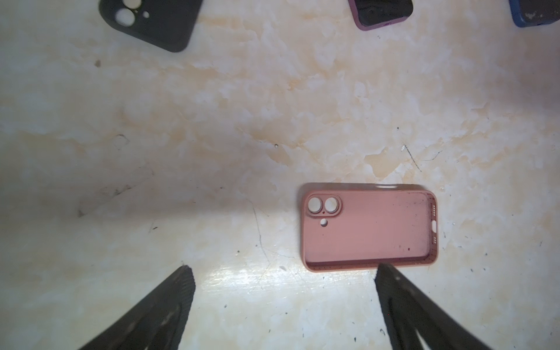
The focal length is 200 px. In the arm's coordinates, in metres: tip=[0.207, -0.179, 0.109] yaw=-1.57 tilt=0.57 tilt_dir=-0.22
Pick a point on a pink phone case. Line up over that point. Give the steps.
Pink phone case: pixel (380, 227)
Spot straight below the gripper: (266, 232)
Error right in the image ≈ 0.121 m
Error up in the image ≈ 0.000 m
Image right, in the arm's axes = (cos(yaw), sin(yaw)) = (cos(-1.57), sin(-1.57)) = (0.001, -1.000)
Image up, in the arm's axes = (-sin(yaw), cos(yaw)) = (1.000, 0.001)
Move = error right · image right + error up · image up = 0.121 · (0.001, -1.000) + 0.000 · (1.000, 0.001) = (0.000, -0.121) m
Goal = tip + move = (0.207, -0.179) + (0.000, -0.121) = (0.207, -0.300) m
Length of the move = √(0.000² + (-0.121)²) = 0.121 m
Lined up already (within 0.02 m)? 0.121 ≥ 0.02, so no
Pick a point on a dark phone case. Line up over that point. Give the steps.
Dark phone case: pixel (166, 29)
Spot straight below the gripper: (266, 232)
Error right in the image ≈ -0.097 m
Error up in the image ≈ 0.179 m
Image right, in the arm's axes = (cos(yaw), sin(yaw)) = (cos(-1.57), sin(-1.57)) = (0.001, -1.000)
Image up, in the arm's axes = (-sin(yaw), cos(yaw)) = (1.000, 0.001)
Move = error right · image right + error up · image up = -0.097 · (0.001, -1.000) + 0.179 · (1.000, 0.001) = (0.179, 0.097) m
Goal = tip + move = (0.207, -0.179) + (0.179, 0.097) = (0.386, -0.082) m
Length of the move = √(0.179² + 0.097²) = 0.204 m
Lined up already (within 0.02 m)? 0.204 ≥ 0.02, so no
